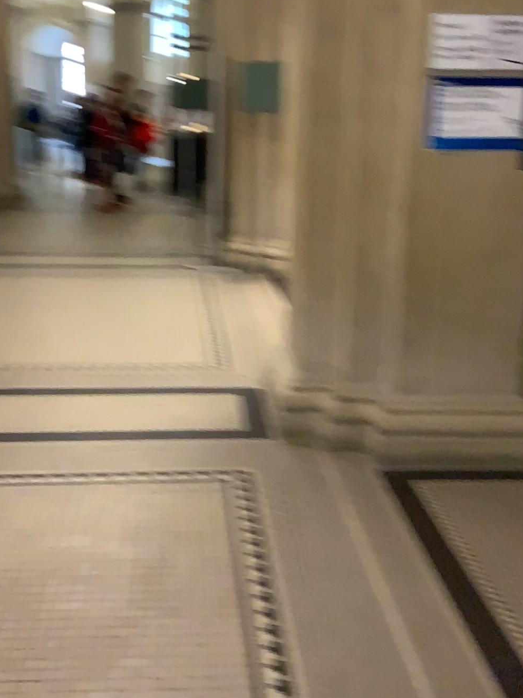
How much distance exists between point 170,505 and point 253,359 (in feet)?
5.99

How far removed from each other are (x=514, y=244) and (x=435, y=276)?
35 cm

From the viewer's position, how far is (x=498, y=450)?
3620 mm

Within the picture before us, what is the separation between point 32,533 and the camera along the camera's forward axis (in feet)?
9.61

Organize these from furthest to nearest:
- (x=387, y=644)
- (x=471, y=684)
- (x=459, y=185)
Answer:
1. (x=459, y=185)
2. (x=387, y=644)
3. (x=471, y=684)

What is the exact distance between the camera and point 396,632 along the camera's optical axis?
2479 millimetres

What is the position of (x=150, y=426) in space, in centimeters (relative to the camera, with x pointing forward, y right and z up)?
(391, -51, -36)

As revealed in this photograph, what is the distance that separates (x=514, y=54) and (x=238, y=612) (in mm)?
2285

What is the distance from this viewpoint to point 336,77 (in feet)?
11.5

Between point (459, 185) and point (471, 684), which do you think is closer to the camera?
point (471, 684)

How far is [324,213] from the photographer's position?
3679 millimetres

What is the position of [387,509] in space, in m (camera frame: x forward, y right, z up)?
(3.21, 0.47, -0.60)

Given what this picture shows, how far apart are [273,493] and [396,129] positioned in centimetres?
153

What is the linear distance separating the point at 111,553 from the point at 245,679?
0.74 meters

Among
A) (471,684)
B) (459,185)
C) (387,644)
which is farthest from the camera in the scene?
(459,185)

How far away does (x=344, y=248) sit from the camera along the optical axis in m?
3.66

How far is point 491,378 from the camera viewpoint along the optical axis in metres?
3.66

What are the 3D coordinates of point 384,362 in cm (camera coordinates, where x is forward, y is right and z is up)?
(364, 52, -6)

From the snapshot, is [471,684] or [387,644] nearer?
[471,684]

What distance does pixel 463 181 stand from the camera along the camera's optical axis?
340 centimetres

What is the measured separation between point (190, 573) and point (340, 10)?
2.29 m

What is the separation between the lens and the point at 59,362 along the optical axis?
15.3 ft
